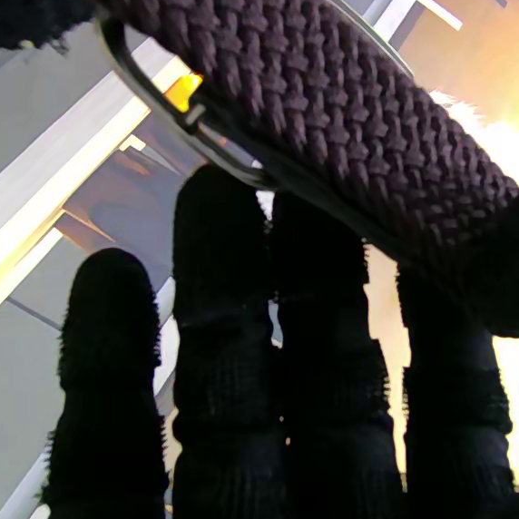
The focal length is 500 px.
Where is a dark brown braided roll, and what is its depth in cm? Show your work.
Pixel: (321, 93)
Edge pixels: (239, 115), (326, 3)
Size in pixels = sqrt((326 - 239)^2 + (115 - 3)^2) = 142 px
Real size: about 2.4 cm
Depth = focal length * real size / size in pixels = 500 * 2.4 / 142 = 8.5 cm
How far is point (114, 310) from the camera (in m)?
0.100
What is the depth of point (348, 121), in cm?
8.4
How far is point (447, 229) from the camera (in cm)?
8.9
